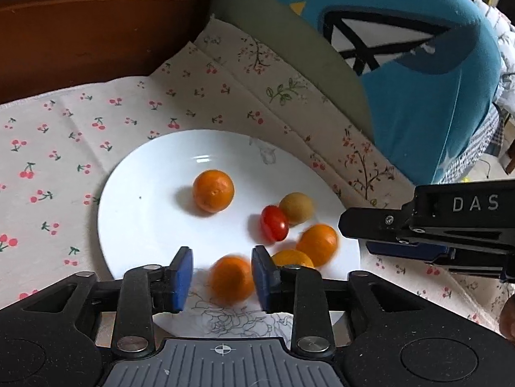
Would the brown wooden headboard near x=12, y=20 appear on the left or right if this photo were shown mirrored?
Right
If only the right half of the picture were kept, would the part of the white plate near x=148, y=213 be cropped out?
Yes
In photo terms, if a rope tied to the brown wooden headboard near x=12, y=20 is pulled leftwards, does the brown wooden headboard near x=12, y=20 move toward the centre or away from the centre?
Away from the centre
